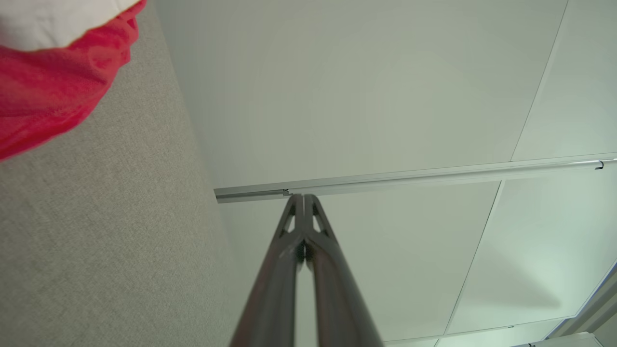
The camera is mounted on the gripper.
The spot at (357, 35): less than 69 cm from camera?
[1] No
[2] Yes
[2] Yes
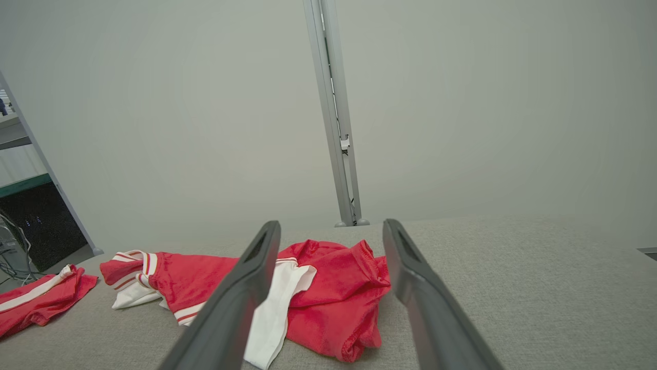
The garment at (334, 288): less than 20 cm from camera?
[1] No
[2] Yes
[1] No
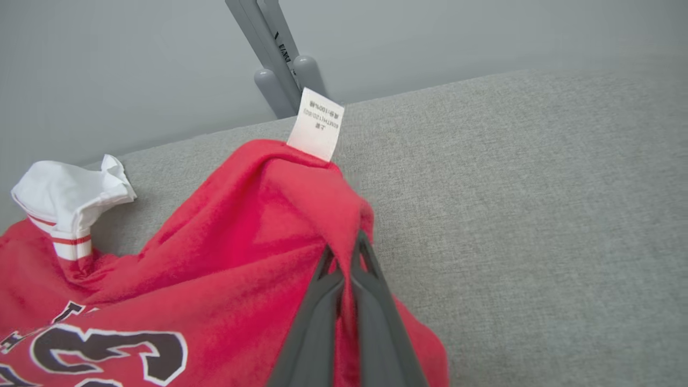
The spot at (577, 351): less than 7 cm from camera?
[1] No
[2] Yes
[1] No
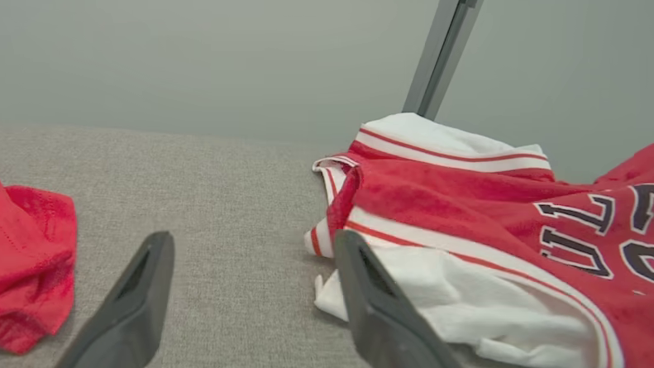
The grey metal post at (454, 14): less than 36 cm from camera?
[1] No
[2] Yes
[1] No
